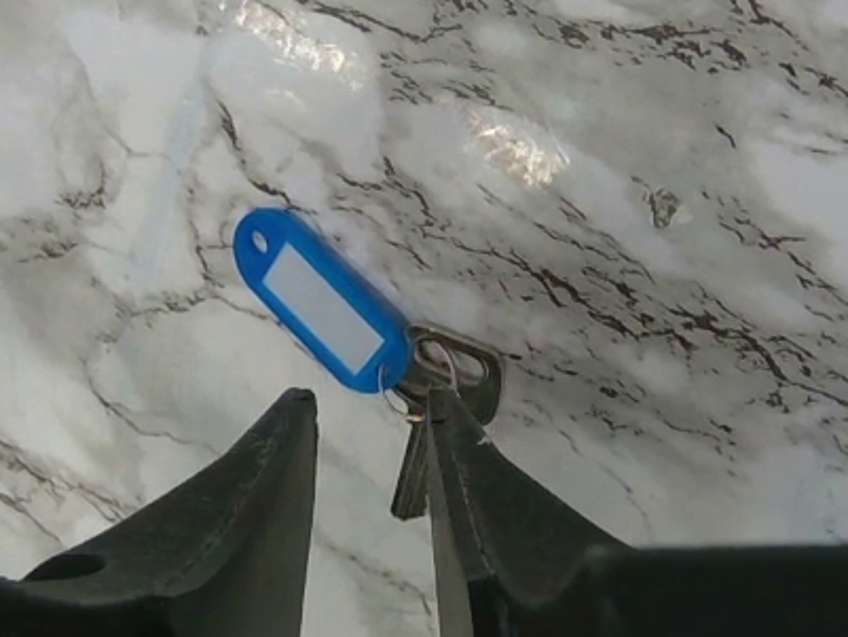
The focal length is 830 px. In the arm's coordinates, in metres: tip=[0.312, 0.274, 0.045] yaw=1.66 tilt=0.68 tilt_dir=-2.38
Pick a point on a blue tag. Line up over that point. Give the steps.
Blue tag: pixel (335, 312)
Where the gripper would land: (436, 346)
Error right in the picture ≈ -0.022 m
Error up in the picture ≈ 0.006 m
Picture right, in the arm's axes = (cos(yaw), sin(yaw)) = (cos(1.66), sin(1.66)) = (-0.089, 0.996)
Picture up, in the arm's axes = (-sin(yaw), cos(yaw)) = (-0.996, -0.089)
Move = error right · picture right + error up · picture up = -0.022 · (-0.089, 0.996) + 0.006 · (-0.996, -0.089) = (-0.004, -0.022) m
Goal = tip + move = (0.312, 0.274) + (-0.004, -0.022) = (0.308, 0.252) m
Distance to move = √((-0.004)² + (-0.022)²) = 0.022 m
Lined up before the move (within 0.02 m)? 0.022 ≥ 0.02, so no
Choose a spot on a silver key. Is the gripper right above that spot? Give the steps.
Silver key: pixel (447, 360)
Where the gripper would land: (436, 346)
Error right in the picture ≈ 0.002 m
Error up in the picture ≈ -0.003 m
Picture right, in the arm's axes = (cos(yaw), sin(yaw)) = (cos(1.66), sin(1.66)) = (-0.089, 0.996)
Picture up, in the arm's axes = (-sin(yaw), cos(yaw)) = (-0.996, -0.089)
Move = error right · picture right + error up · picture up = 0.002 · (-0.089, 0.996) + (-0.003) · (-0.996, -0.089) = (0.003, 0.002) m
Goal = tip + move = (0.312, 0.274) + (0.003, 0.002) = (0.315, 0.276) m
Distance to move = √(0.003² + 0.002²) = 0.004 m
Lined up (within 0.02 m)? 0.004 < 0.02, so yes
